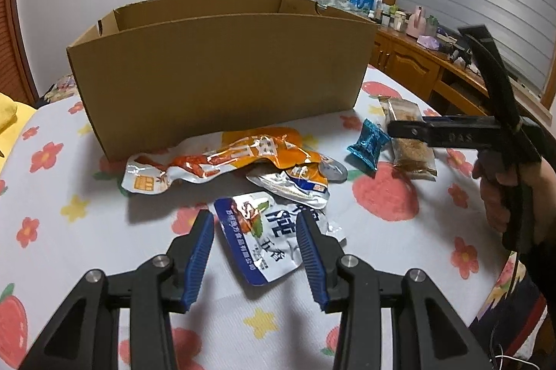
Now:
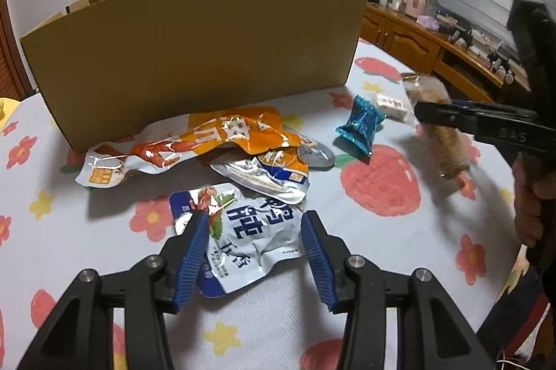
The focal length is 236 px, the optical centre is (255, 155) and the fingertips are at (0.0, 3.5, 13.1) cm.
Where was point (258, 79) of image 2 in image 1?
[281, 103]
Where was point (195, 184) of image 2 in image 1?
[234, 192]
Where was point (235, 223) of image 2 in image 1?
[273, 224]
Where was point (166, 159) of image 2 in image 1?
[206, 171]
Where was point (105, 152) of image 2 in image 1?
[145, 162]
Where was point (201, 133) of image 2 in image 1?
[235, 149]
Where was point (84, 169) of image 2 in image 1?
[127, 176]
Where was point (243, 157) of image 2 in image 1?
[274, 171]
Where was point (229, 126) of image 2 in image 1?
[259, 144]
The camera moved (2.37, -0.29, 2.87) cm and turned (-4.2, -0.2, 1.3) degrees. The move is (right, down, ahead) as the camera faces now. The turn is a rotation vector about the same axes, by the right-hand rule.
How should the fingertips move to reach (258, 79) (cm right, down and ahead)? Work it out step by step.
Same point in image 1: (281, 103)
Lens distortion: small
Without the rotation = (281, 103) rotated by (4.2, 0.2, -1.3) degrees = (281, 84)
Shift in x = 281 - 258 = 23 px
Pixels from centre = 281 - 255 = 26 px
Depth = (focal length * move right - pixels from centre * move ahead) / shift = (236 * 2.37 - 26 * 2.87) / 23 = (559.32 - 74.62) / 23 = 484.7 / 23 = 21.1 cm
Right of the camera ~ 0.2 cm
Down from the camera ~ -7.1 cm
From the fingertips = (right, down, depth) - fingertips = (0.2, -7.1, 21.1) - (0.0, 3.5, 13.1) = (0.2, -10.6, 8.0) cm
Would the fingertips close on that exact spot? no
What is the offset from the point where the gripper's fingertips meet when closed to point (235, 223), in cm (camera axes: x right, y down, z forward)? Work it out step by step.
Same point in image 1: (273, 224)
Lens distortion: small
Without the rotation = (273, 224) rotated by (4.2, 0.2, -1.3) degrees = (275, 205)
Shift in x = 275 - 235 = 40 px
Pixels from centre = 275 - 255 = 20 px
Depth = (focal length * move right - pixels from centre * move ahead) / shift = (236 * 2.37 - 20 * 2.87) / 40 = (559.32 - 57.4) / 40 = 501.92 / 40 = 12.5 cm
Right of the camera = (x - centre x) * depth / focal length = (235 - 255) * 12.5 / 236 = -1.1 cm
Down from the camera = (y - centre y) * depth / focal length = (223 - 155) * 12.5 / 236 = 3.6 cm
From the fingertips = (right, down, depth) - fingertips = (-1.1, 3.6, 12.5) - (0.0, 3.5, 13.1) = (-1.1, 0.1, -0.6) cm
Would the fingertips close on that exact spot? yes
